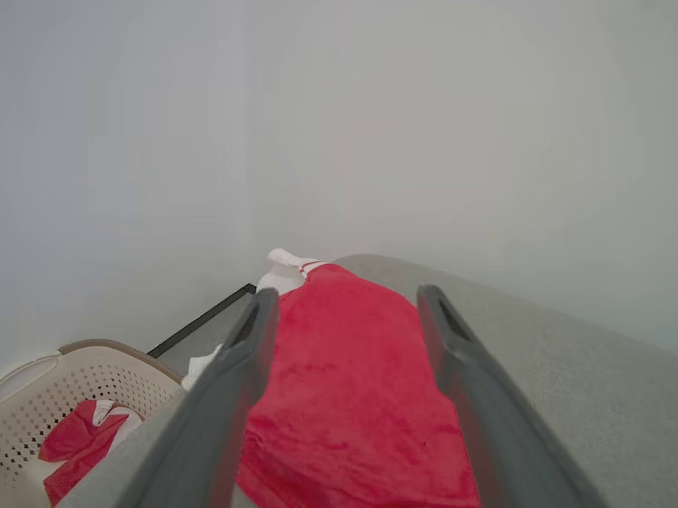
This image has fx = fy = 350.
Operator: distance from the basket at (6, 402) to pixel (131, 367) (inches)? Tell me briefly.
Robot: Roughly 6.4 inches in a straight line.
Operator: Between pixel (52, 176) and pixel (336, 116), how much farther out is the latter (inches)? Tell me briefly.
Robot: Close to 5.2 inches.
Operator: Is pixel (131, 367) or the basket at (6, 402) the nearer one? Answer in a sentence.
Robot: The basket at (6, 402) is closest.
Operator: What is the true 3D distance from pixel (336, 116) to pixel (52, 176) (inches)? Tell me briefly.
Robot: 16.6 inches or so.
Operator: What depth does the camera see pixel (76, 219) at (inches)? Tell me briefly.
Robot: Somewhere near 19.8 inches.
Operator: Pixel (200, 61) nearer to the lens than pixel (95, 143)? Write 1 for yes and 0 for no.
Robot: 0
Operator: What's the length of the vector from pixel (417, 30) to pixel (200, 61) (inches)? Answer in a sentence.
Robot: It's about 14.1 inches.
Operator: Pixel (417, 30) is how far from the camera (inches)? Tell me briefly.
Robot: Estimated at 18.8 inches.
